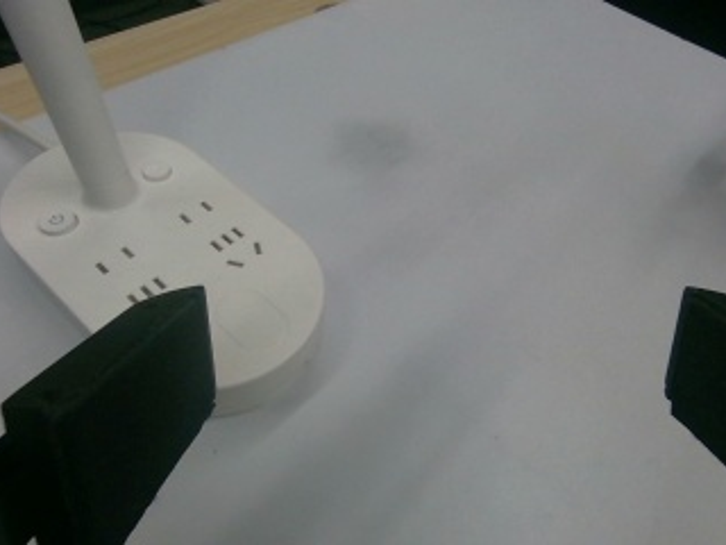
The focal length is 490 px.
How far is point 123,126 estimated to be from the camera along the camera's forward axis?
332 mm

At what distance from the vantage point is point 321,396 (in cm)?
23.8

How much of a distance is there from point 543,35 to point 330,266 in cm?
34.9

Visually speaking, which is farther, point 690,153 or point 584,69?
point 584,69

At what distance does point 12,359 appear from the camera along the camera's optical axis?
23.4 cm

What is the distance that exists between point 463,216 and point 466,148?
0.07m

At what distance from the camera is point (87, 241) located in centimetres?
23.7

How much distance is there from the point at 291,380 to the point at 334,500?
0.181 feet

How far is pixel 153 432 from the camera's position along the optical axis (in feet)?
0.24

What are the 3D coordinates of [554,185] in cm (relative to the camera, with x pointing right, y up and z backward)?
(13.7, 6.2, -34.2)

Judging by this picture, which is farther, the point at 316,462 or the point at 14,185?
the point at 14,185

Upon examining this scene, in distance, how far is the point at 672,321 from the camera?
28.3 cm

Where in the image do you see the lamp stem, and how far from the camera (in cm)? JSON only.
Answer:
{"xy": [73, 96], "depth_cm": 20.1}

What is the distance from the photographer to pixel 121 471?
0.225 feet

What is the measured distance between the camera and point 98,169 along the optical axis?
230 mm

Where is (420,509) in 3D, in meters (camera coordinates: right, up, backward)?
(0.025, -0.103, -0.212)

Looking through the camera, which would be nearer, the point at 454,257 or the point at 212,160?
the point at 454,257
